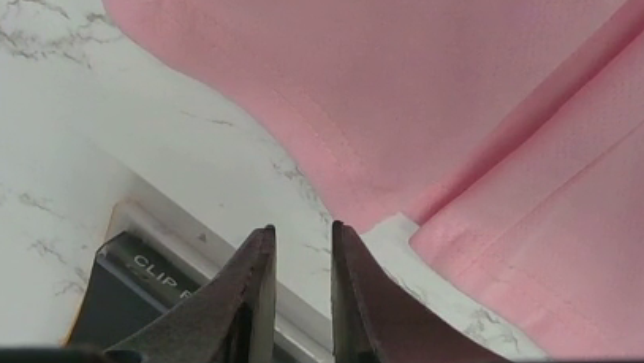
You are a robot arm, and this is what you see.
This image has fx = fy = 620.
Q1. With respect to the gripper, is the pink cloth at pixel [505, 3] located on the left or on the right?
A) left
B) right
A1. B

Q2. By how much should the gripper move forward to bring its tips level with the pink cloth at pixel [505, 3]?
A) 6.0 cm
B) 4.2 cm
C) 8.5 cm
D) 3.0 cm
A2. A

